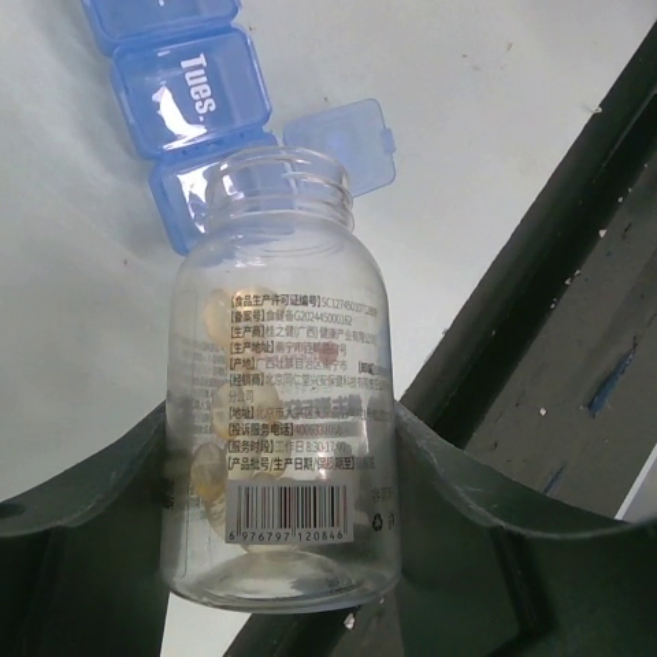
The barcode is roughly 11 millimetres across.
Physically, the bottle is about 97 millimetres in length.
The span of the barcode along its longest direction is 23 millimetres.
The physical width of the bottle comes out to 50 millimetres.
